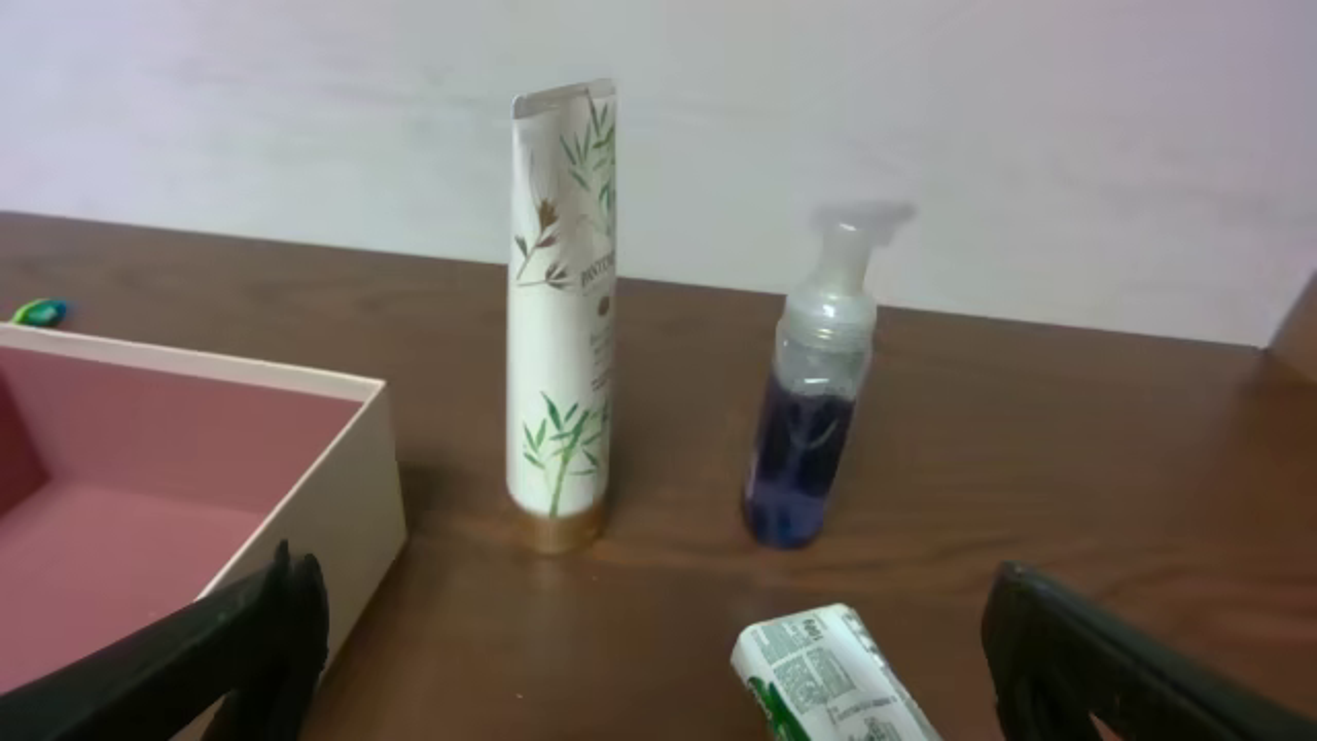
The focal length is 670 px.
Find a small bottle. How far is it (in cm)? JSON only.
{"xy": [830, 318], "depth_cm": 29.4}
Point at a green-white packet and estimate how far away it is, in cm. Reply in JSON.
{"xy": [811, 667], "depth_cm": 24.8}
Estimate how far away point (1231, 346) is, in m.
0.611
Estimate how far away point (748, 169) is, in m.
0.556
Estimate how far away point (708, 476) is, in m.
0.386
